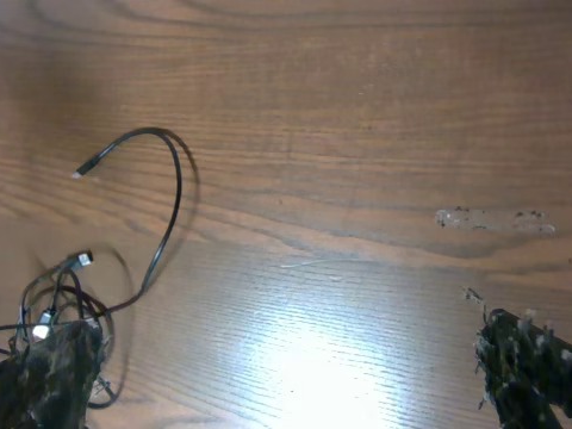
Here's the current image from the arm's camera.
From where the picture was taken, the spot at pixel (x=461, y=235) is about 306 millimetres away.
Seen from the camera, of the spot at pixel (x=402, y=151) and the spot at pixel (x=154, y=340) the further one is the spot at pixel (x=154, y=340).
Measured point to point, the spot at pixel (x=461, y=235) and the spot at pixel (x=391, y=50) are 159 millimetres apart.
The estimated distance from the spot at pixel (x=154, y=340) to the spot at pixel (x=402, y=151) is 314 millimetres.
Depth comparison of the spot at pixel (x=391, y=50) and the spot at pixel (x=20, y=54): the farther is the spot at pixel (x=20, y=54).
